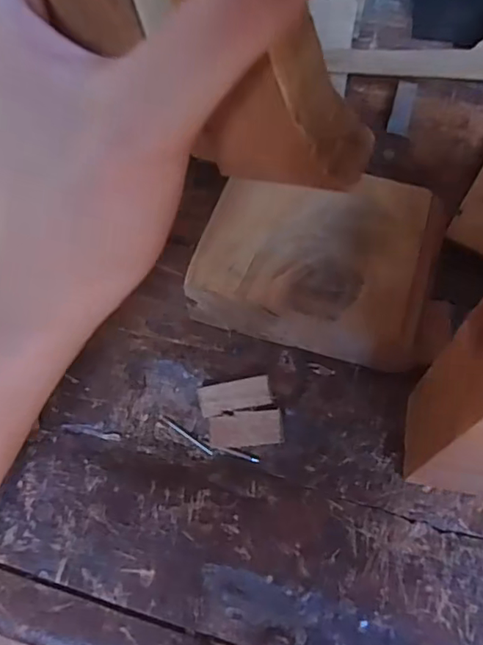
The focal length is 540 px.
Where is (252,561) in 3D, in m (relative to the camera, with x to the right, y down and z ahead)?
(0.005, 0.099, 0.224)

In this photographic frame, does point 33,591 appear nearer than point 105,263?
No

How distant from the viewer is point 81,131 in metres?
0.126

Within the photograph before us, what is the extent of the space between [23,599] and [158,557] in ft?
0.183

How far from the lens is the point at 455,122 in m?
0.336

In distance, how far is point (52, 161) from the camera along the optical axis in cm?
13.1

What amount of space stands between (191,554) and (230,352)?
0.300ft

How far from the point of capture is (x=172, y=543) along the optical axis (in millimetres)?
225

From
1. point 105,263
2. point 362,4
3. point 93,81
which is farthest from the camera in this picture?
point 362,4

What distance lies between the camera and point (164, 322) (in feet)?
0.883

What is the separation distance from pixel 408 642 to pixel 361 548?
0.037m

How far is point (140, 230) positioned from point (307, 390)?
0.448 ft

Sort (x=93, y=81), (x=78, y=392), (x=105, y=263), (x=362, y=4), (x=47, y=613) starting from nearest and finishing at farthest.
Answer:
(x=93, y=81) → (x=105, y=263) → (x=47, y=613) → (x=78, y=392) → (x=362, y=4)

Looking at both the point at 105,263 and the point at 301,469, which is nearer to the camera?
the point at 105,263

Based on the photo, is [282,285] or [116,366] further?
[116,366]

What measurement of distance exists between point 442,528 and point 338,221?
0.459ft

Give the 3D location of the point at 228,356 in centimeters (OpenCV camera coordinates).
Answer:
(-0.6, 1.7, 26.2)

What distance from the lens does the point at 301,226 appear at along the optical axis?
247 millimetres

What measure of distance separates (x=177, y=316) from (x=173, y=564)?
11.4 centimetres

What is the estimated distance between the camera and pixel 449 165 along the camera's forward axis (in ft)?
1.052

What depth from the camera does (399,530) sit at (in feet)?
0.752

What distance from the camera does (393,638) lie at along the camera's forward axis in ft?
0.704

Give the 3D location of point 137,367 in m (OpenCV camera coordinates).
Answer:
(-0.050, 0.022, 0.259)
